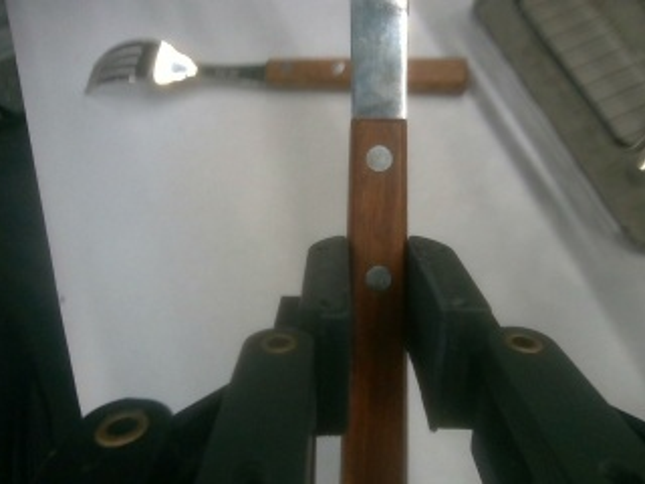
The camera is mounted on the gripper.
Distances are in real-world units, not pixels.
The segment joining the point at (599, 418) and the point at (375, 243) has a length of 48 mm.
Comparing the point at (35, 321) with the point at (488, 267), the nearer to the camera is the point at (488, 267).
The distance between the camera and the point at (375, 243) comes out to 88 mm.
